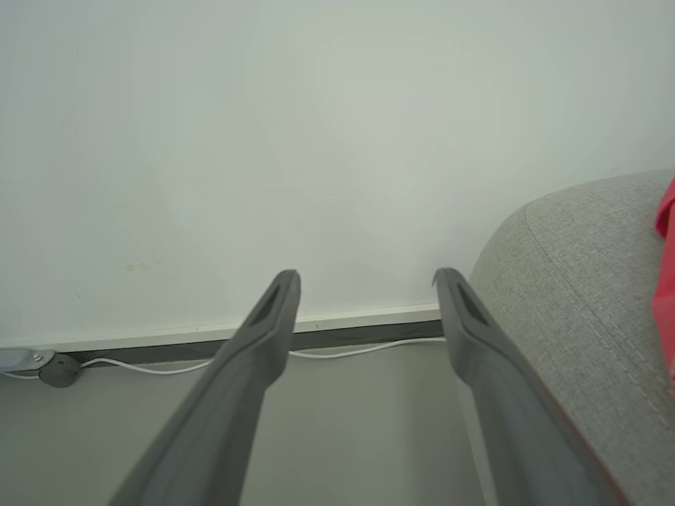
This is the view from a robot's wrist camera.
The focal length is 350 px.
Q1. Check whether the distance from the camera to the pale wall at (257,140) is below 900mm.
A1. yep

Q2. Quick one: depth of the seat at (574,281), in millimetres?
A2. ~178mm

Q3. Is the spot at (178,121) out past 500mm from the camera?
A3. nope

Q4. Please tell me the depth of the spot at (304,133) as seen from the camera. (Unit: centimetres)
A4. ~38.8cm

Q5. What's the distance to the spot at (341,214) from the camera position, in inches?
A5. ~17.4in

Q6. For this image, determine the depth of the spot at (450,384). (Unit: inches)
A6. ~18.1in

